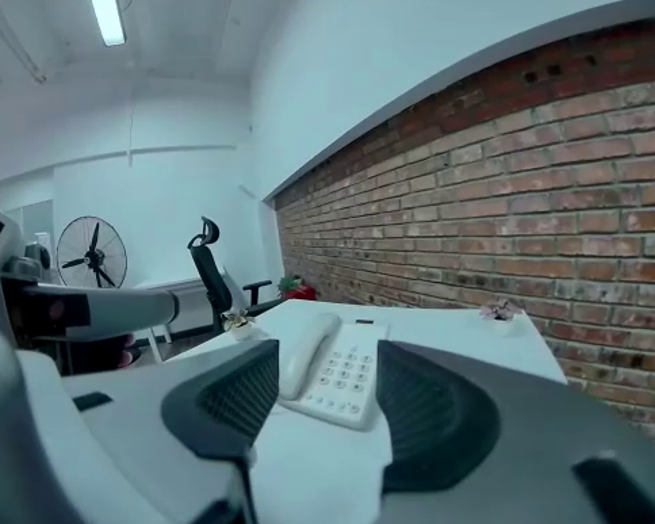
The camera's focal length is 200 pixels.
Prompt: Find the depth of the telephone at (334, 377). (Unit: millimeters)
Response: About 308 mm from the camera.

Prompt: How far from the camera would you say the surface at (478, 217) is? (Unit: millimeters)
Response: Maybe 535 mm.

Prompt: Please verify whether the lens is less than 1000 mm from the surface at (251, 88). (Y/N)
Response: N

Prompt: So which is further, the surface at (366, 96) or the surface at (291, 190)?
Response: the surface at (291, 190)

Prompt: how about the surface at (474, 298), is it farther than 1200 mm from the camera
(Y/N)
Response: N

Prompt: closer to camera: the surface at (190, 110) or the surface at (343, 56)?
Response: Looks like the surface at (343, 56).

